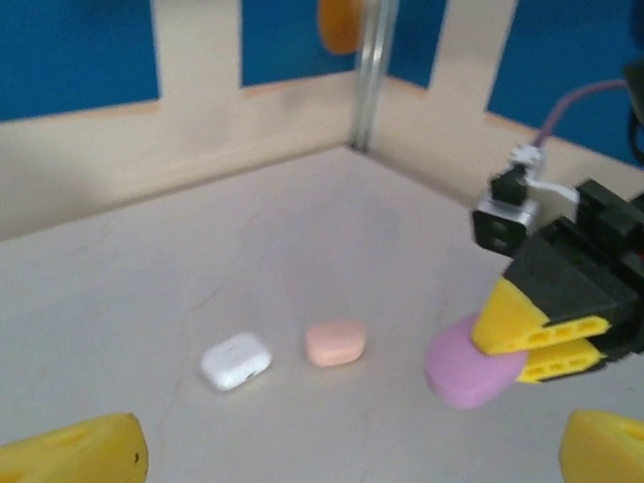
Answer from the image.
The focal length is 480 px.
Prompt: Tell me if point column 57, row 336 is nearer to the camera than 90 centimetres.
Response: Yep.

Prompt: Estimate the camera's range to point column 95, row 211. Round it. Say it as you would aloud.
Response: Sixty-six centimetres.

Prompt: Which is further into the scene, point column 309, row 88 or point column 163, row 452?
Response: Point column 309, row 88.

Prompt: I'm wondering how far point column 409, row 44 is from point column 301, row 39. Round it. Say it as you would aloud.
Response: Nineteen centimetres.

